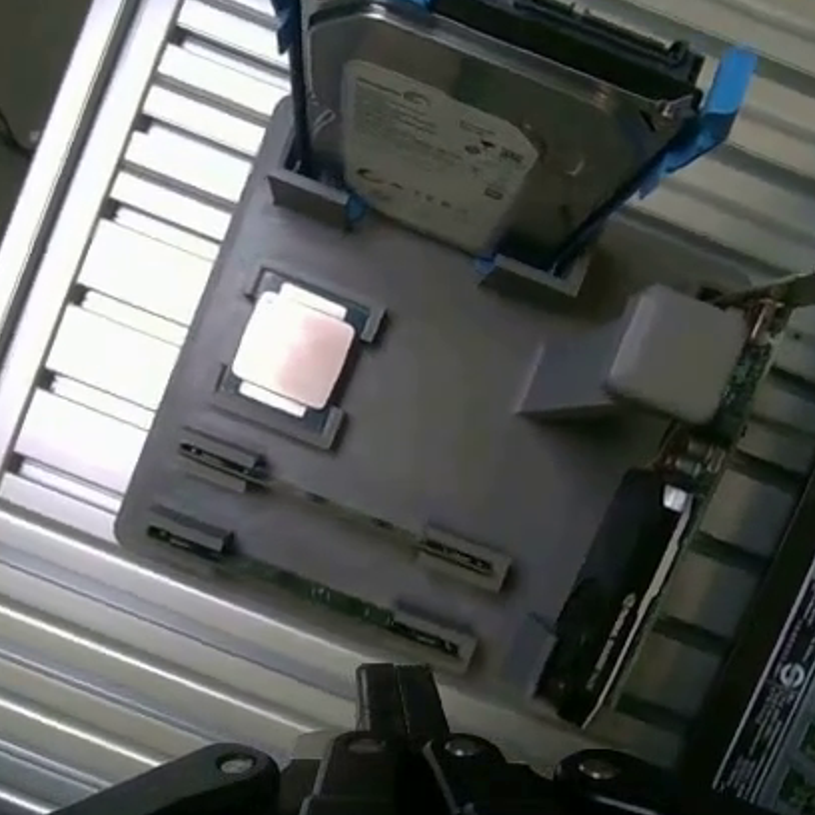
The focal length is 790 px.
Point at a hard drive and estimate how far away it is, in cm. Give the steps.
Position in the image: (492, 116)
Edges: (302, 52), (649, 174)
Size in the image = sqrt((649 - 302)^2 + (174 - 52)^2) = 368 px
Real size: about 10.0 cm
Distance = focal length * real size / size in the image = 790 * 10.0 / 368 = 21.5 cm
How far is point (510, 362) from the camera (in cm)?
33.3
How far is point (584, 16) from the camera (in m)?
0.182
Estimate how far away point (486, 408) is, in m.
0.334
